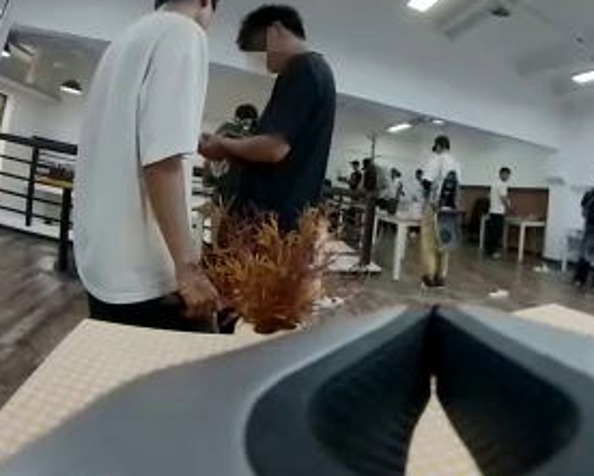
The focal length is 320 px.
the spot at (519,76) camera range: 359 centimetres
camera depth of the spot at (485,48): 346 centimetres
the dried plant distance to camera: 51 centimetres
